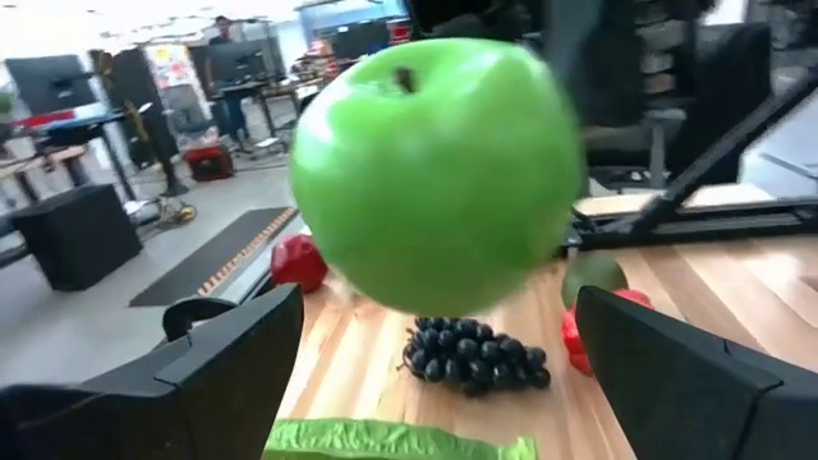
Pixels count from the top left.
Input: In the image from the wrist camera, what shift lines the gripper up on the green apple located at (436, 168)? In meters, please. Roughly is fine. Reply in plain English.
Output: The move is 0.01 m to the left and 0.04 m up.
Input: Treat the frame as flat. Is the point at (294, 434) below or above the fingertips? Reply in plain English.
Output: In the frame, the point at (294, 434) is below the fingertips.
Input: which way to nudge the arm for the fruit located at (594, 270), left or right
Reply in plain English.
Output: I'd say right.
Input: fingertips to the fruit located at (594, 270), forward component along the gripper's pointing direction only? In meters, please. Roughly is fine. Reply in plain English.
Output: 0.28 m along the approach axis.
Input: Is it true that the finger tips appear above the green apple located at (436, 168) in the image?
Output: No.
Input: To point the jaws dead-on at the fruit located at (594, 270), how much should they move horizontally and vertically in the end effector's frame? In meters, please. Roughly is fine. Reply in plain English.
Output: The alignment correction needed for the fruit located at (594, 270) in the end effector's frame is 0.17 m to the right and 0.12 m down.
